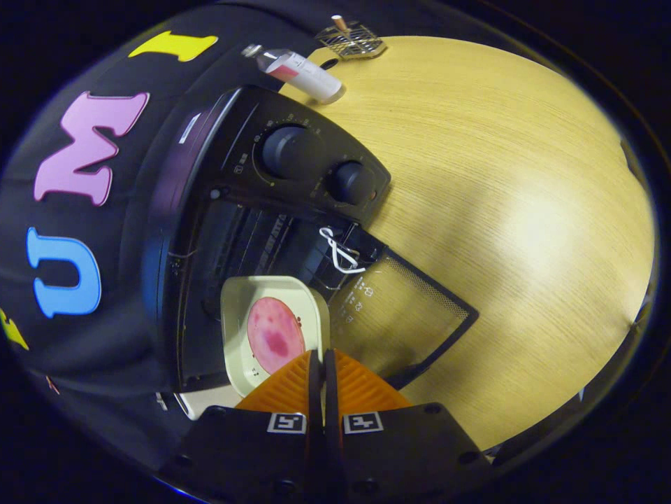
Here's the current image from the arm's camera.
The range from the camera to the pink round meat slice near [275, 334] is 18.2 cm.
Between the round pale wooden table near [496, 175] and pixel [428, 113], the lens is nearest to the round pale wooden table near [496, 175].
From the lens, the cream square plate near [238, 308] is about 21.8 cm away.
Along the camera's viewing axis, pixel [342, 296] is 27.9 cm out.
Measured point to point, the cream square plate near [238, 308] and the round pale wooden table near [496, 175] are 31.1 cm apart.
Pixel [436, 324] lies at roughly 20.8 cm from the camera.
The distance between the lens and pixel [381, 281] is 25.0 cm.
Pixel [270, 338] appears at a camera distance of 18.4 cm.
